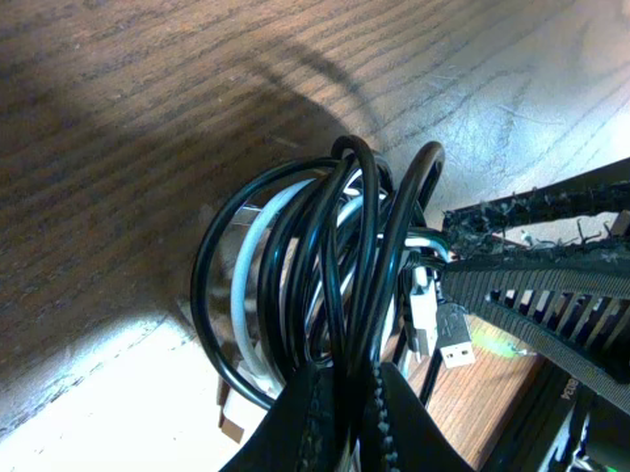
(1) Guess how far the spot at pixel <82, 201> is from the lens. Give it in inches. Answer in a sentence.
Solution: From the lens, the spot at pixel <82, 201> is about 3.6 inches away.
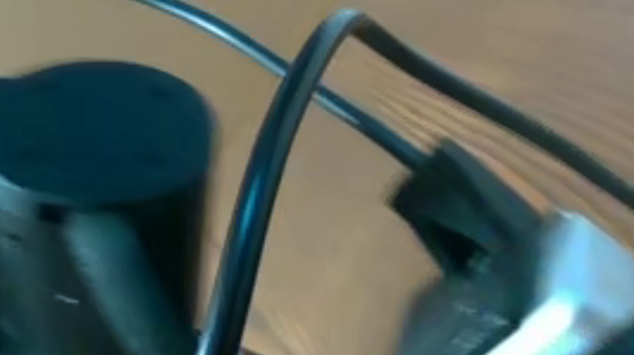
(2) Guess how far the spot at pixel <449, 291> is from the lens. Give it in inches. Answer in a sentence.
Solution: From the lens, the spot at pixel <449, 291> is about 6.8 inches away.
